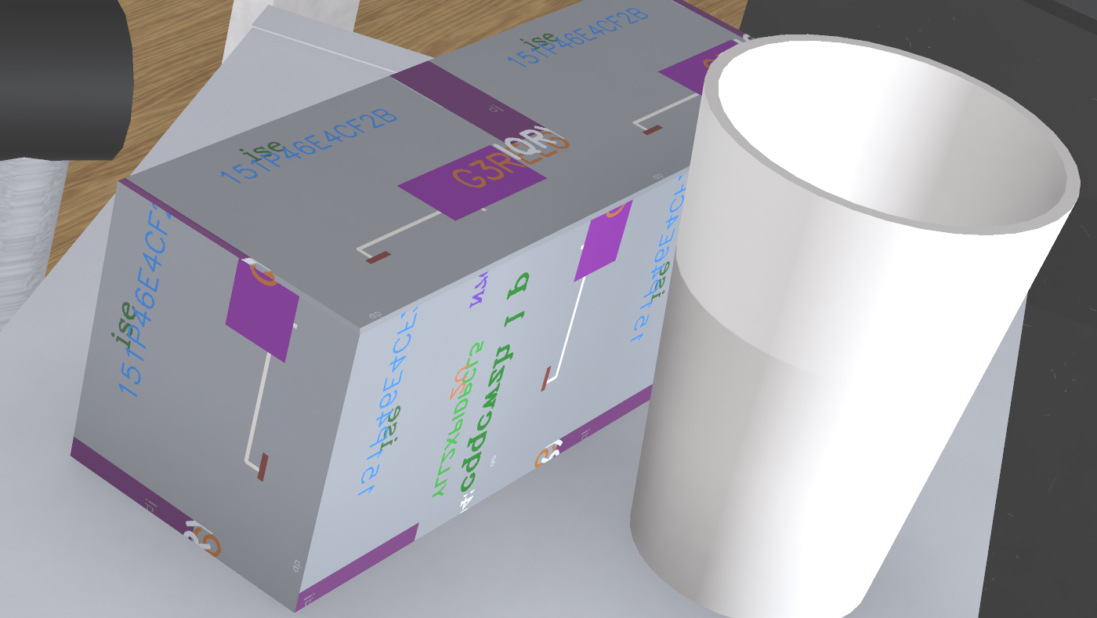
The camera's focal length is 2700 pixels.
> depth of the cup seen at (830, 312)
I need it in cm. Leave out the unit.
55.6
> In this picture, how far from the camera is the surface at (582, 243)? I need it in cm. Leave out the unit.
60.0
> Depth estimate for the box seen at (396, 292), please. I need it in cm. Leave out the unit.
55.2
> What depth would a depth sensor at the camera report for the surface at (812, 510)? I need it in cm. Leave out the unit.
58.9
